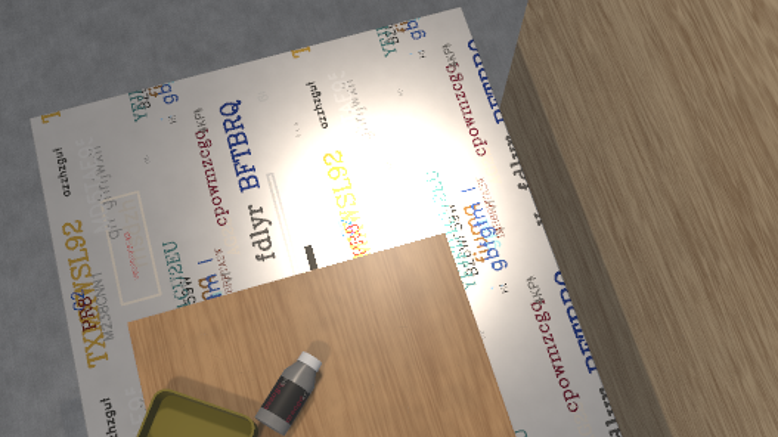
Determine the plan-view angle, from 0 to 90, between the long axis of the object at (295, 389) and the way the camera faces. 29 degrees
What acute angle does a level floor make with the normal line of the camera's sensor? 68 degrees
